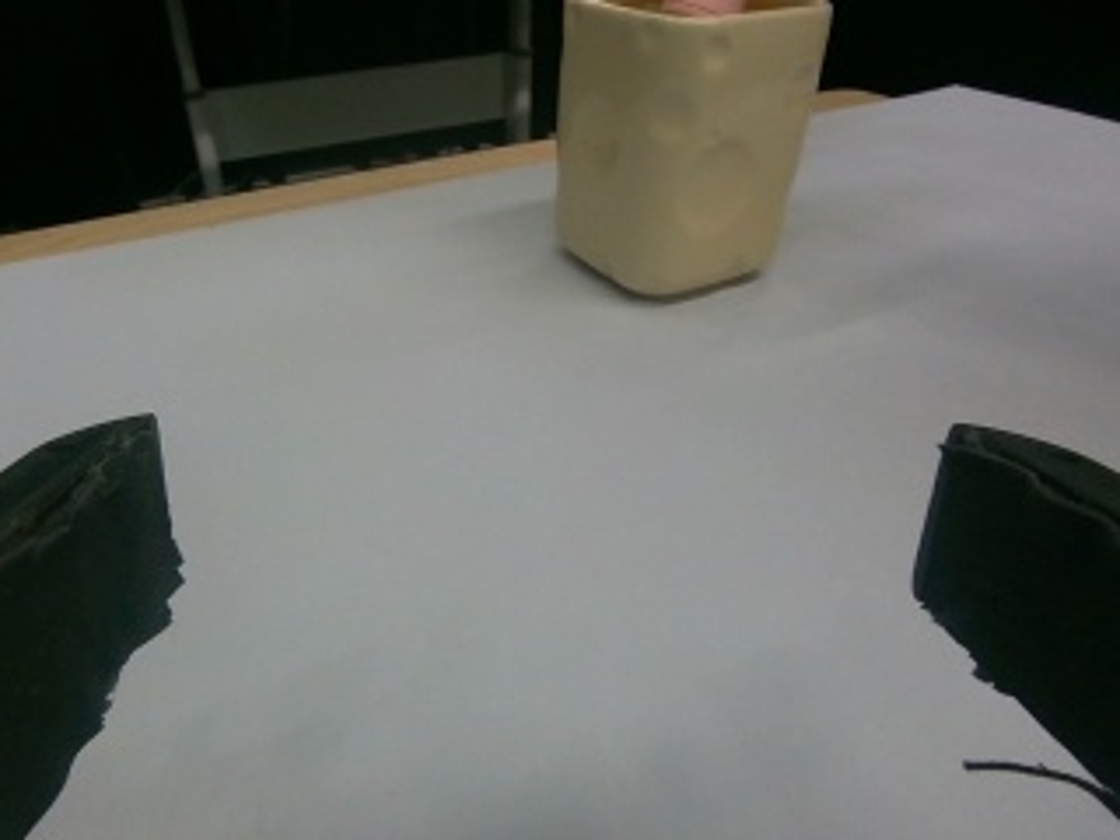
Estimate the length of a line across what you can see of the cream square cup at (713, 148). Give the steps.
Physical span ≈ 9.8 cm
Endpoints: (558, 148), (799, 148)
Span in the image = 799 − 558 = 241 px
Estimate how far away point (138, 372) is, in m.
0.293
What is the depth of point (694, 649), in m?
0.188
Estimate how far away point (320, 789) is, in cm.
16.2
